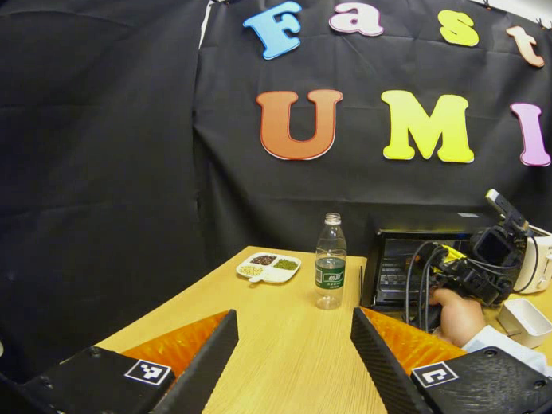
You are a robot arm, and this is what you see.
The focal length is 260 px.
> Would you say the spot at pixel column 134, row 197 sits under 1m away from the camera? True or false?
True
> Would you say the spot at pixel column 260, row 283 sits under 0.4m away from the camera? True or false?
False
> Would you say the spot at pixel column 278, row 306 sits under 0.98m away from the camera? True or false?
True
